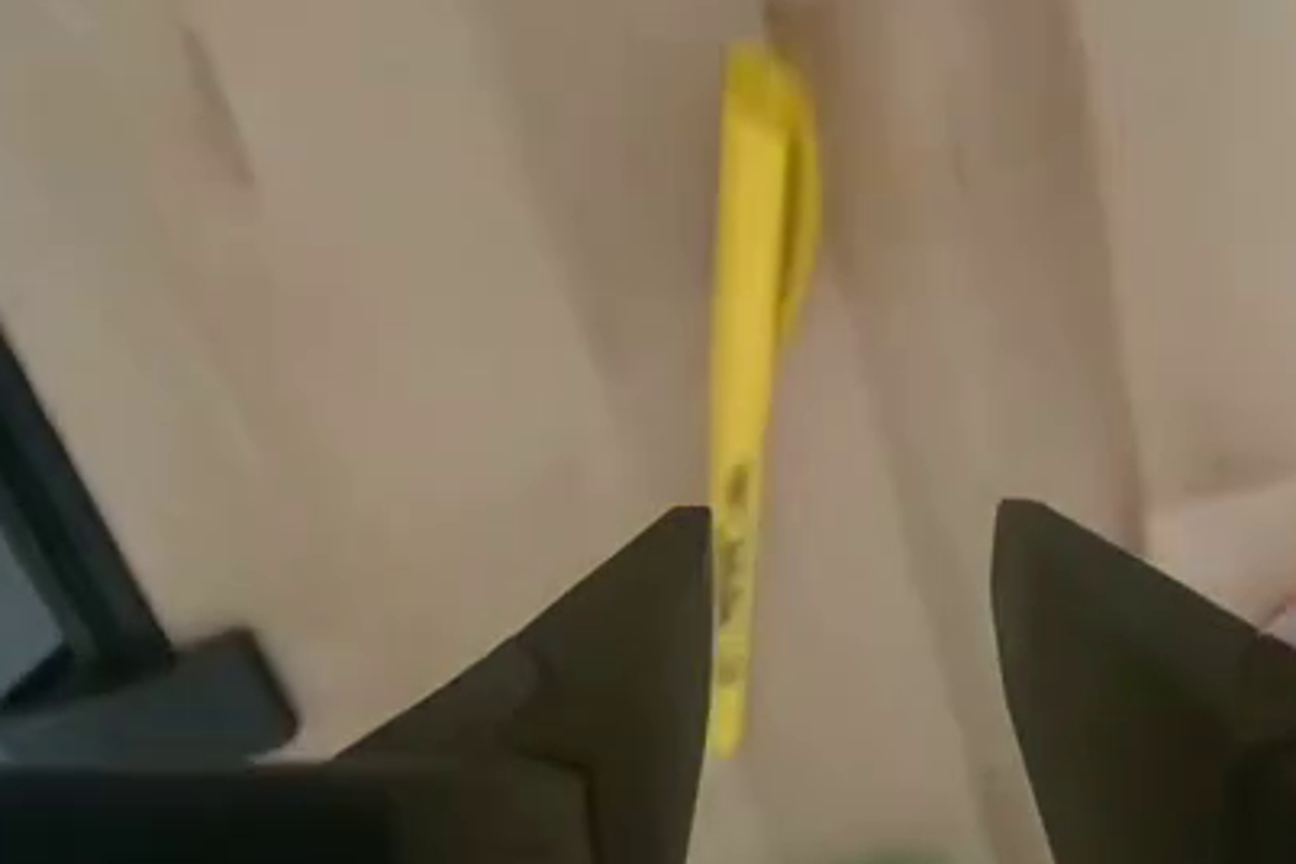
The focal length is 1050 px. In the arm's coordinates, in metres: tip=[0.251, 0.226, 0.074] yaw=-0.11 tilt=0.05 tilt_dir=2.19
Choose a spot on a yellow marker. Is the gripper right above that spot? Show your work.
Yellow marker: at (756, 333)
Going straight down, the gripper lands at: (835, 321)
Gap right in the image ≈ -0.014 m
Gap up in the image ≈ 0.000 m
Image right, in the arm's axes = (cos(yaw), sin(yaw)) = (cos(-0.11), sin(-0.11)) = (0.994, -0.110)
Image up, in the arm's axes = (-sin(yaw), cos(yaw)) = (0.110, 0.994)
Move = gap right × image right + gap up × image up = -0.014 × (0.994, -0.110) + 0.000 × (0.110, 0.994) = (-0.014, 0.002) m
New position = tip + move = (0.251, 0.226) + (-0.014, 0.002) = (0.237, 0.228) m
Length of the move = √((-0.014)² + 0.002²) = 0.014 m
Lined up (within 0.02 m)? 0.014 < 0.02, so yes
